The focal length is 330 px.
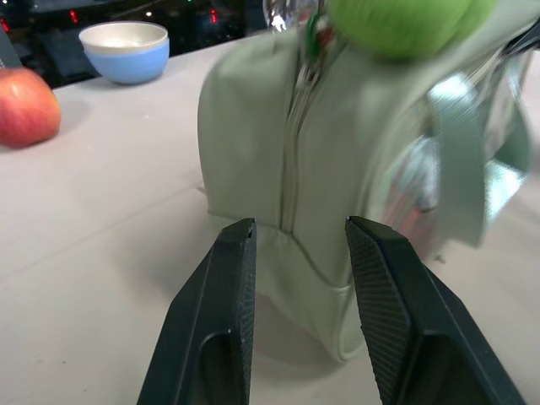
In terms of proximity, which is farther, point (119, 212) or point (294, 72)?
point (119, 212)

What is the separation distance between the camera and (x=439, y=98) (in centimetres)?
12.8

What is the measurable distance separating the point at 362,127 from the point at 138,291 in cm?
19.4

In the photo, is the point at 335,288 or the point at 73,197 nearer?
the point at 335,288

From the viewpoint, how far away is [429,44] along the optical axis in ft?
0.329

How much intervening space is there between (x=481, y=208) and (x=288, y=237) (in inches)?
3.33

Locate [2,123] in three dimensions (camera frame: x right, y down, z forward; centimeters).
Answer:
(-29.8, -8.9, 36.5)

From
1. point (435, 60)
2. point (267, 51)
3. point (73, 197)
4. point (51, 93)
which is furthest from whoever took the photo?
point (51, 93)

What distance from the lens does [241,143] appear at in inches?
6.03

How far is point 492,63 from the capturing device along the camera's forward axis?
0.155m

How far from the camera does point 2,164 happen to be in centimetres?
37.4

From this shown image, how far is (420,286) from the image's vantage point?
66 mm

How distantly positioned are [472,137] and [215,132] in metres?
0.111

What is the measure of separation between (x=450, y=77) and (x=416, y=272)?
0.299 feet

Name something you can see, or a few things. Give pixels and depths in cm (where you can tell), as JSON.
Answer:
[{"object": "strap", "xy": [459, 170]}, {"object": "green plush keychain", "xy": [397, 21], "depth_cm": 9.6}]

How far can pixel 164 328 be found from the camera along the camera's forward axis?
63 millimetres

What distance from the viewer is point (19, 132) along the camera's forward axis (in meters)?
0.375

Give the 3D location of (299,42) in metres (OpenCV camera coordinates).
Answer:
(0.011, -0.062, 0.128)
